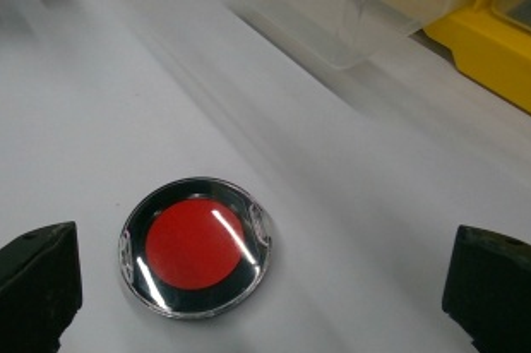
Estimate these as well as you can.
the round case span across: 60mm
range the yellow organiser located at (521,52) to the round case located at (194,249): 172mm
